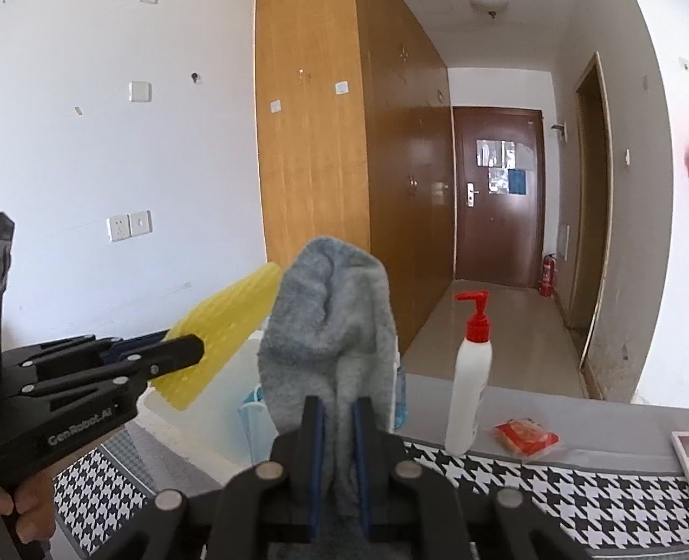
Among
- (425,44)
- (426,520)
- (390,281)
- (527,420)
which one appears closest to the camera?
(426,520)

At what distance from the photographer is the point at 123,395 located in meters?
0.112

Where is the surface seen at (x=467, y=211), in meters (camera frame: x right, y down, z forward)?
(1.393, -0.806, 3.544)

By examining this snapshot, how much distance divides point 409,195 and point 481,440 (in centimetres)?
173.7

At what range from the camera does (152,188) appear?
107.9cm

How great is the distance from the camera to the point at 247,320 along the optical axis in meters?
0.199

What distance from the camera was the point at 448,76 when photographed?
125.56 inches

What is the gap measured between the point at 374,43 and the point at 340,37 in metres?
0.209

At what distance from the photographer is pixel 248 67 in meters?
1.414

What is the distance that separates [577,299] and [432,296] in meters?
1.277

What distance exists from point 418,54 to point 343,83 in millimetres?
1280

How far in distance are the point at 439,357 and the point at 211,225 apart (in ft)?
5.132

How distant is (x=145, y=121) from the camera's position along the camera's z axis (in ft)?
3.259

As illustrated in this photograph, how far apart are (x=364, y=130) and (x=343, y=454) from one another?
140.8 centimetres

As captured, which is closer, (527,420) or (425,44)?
(527,420)

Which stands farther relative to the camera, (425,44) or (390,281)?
(425,44)

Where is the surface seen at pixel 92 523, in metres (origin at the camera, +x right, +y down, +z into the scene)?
(-0.294, 0.269, 0.217)

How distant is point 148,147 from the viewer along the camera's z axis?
1.031 m

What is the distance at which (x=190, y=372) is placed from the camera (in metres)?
0.183

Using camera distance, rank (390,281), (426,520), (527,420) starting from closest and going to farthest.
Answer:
(426,520) < (527,420) < (390,281)

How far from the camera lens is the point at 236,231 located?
59.44 inches

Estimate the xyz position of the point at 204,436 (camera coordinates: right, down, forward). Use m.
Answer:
(-0.135, 0.147, 0.272)

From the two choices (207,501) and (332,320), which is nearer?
(207,501)
